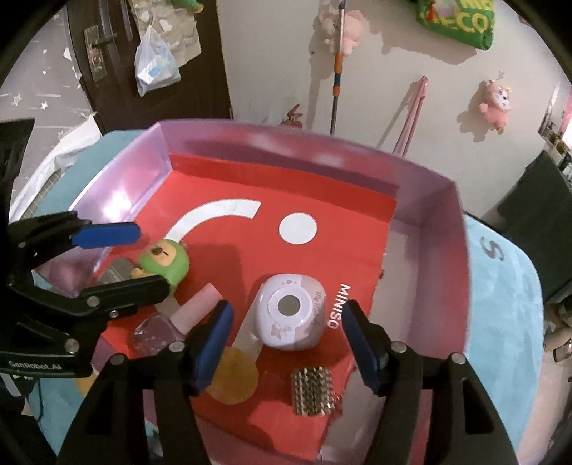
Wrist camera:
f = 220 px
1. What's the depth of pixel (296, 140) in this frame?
It's 167 millimetres away.
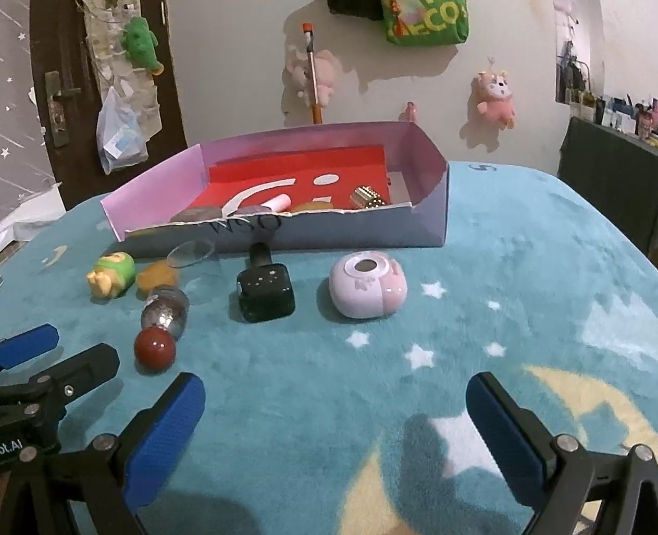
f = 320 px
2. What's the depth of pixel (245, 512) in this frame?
It's 96 millimetres away.
